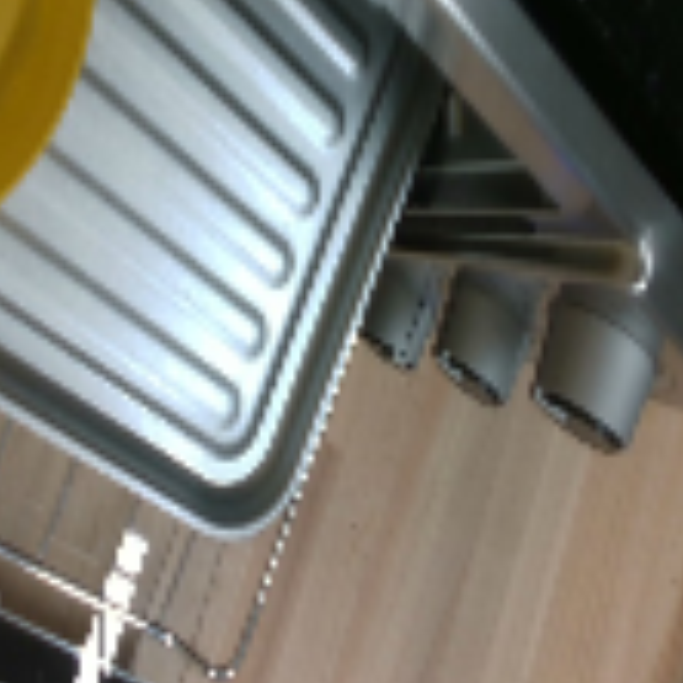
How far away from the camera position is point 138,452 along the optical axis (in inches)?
10.15

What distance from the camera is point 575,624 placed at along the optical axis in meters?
0.486

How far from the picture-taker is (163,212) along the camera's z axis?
0.832ft

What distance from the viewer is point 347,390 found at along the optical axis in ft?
1.328

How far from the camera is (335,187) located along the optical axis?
0.909 ft

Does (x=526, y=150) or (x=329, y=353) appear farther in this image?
(x=329, y=353)

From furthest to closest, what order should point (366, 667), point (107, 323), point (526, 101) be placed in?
point (366, 667)
point (107, 323)
point (526, 101)

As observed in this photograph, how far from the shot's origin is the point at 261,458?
0.278 meters

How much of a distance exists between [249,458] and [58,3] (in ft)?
0.420

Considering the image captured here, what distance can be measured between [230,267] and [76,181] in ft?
0.176

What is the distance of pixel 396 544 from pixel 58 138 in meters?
0.256

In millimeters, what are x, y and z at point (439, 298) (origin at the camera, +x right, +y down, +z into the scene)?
(44, -14, 335)

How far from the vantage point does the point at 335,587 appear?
40.8cm

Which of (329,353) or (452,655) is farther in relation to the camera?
(452,655)

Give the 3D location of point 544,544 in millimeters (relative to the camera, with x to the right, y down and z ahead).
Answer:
(125, 94, 471)

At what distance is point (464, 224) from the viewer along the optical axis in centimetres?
26.7

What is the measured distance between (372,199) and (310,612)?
19.1cm
